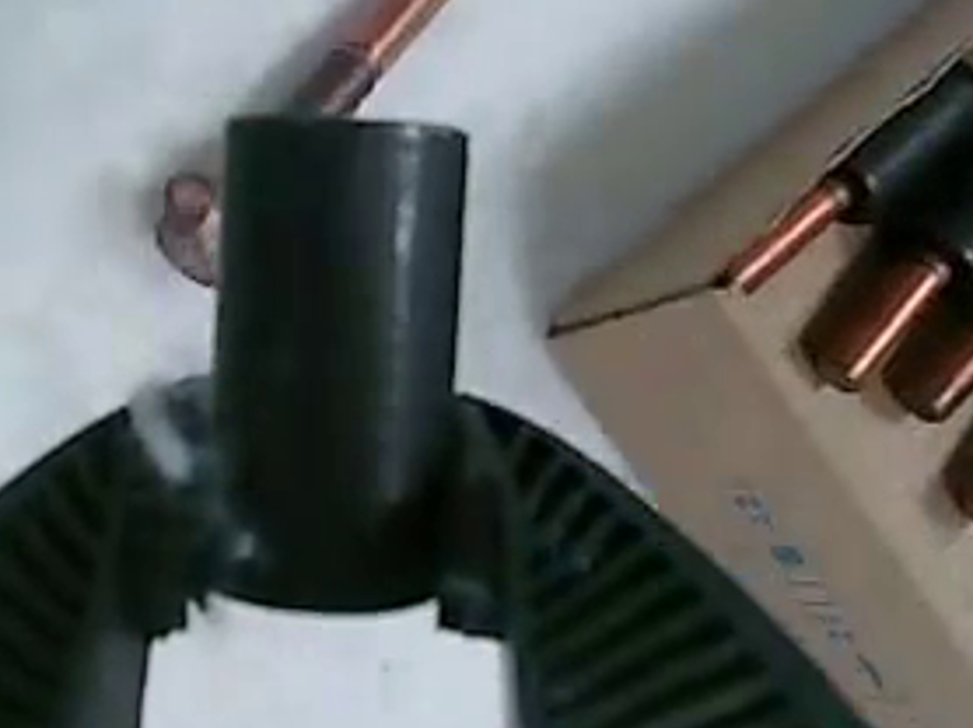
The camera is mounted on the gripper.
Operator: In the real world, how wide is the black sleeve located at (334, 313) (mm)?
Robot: roughly 19 millimetres
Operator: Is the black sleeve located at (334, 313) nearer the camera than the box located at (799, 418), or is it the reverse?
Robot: The nearer one is the black sleeve.
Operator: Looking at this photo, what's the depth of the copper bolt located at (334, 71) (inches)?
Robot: That's 10.0 inches.
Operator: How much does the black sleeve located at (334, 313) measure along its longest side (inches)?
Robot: I'd guess 1.5 inches.
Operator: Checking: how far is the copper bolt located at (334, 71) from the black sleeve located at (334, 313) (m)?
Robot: Approximately 0.136 metres.
